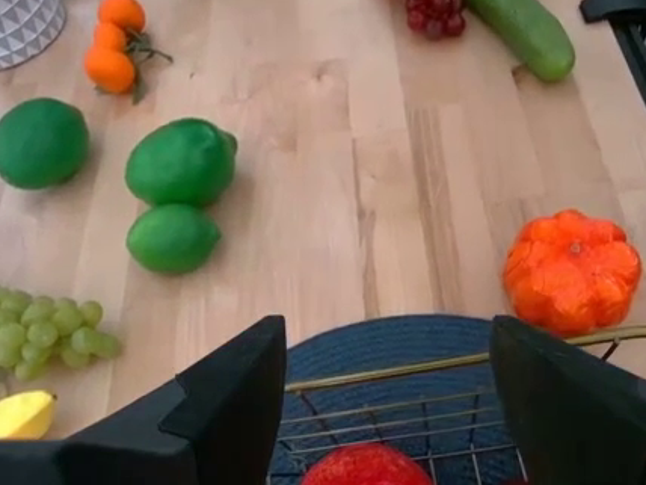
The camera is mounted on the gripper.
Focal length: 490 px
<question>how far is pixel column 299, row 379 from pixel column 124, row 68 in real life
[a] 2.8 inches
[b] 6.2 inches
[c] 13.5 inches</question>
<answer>[c] 13.5 inches</answer>
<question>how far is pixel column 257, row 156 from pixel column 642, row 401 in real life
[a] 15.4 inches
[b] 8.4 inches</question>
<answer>[a] 15.4 inches</answer>
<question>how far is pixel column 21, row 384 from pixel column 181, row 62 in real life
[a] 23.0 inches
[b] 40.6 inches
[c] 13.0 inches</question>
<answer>[c] 13.0 inches</answer>
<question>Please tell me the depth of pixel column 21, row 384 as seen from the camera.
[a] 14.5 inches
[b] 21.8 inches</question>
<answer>[a] 14.5 inches</answer>
